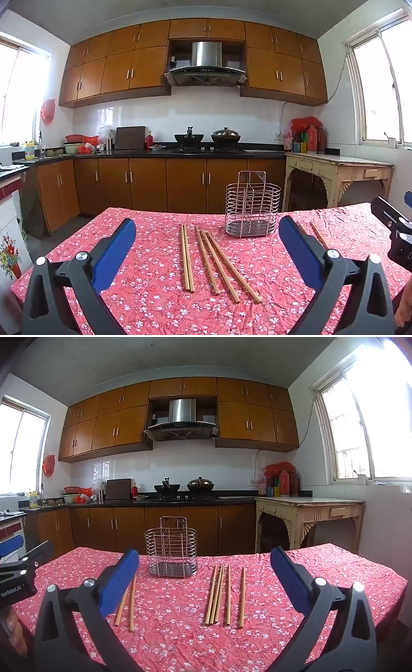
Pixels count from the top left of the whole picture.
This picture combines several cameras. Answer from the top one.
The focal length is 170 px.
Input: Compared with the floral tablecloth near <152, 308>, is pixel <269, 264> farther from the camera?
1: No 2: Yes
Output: 2
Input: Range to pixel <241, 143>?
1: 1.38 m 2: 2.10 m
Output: 2
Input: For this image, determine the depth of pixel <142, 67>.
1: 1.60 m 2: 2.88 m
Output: 1
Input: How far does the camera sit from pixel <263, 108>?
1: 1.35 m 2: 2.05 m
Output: 2
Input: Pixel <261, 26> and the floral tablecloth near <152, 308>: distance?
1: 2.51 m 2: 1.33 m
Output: 1
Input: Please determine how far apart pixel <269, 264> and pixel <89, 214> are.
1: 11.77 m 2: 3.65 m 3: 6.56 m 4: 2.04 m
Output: 4
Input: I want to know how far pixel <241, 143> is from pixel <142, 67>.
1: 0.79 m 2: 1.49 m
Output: 2
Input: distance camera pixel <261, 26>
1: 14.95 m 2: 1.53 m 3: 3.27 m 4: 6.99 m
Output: 2
